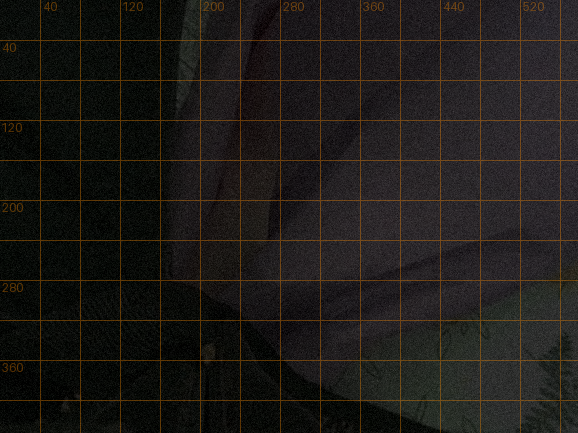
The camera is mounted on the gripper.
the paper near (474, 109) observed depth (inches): 5.9
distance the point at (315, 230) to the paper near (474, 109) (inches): 1.8
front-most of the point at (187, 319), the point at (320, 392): point at (187, 319)
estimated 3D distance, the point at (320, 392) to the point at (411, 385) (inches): 1.4
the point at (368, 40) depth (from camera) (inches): 6.7
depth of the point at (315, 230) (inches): 6.1
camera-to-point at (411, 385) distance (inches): 8.1
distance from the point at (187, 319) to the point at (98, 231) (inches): 1.0
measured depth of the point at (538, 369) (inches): 8.4
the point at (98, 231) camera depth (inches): 4.1
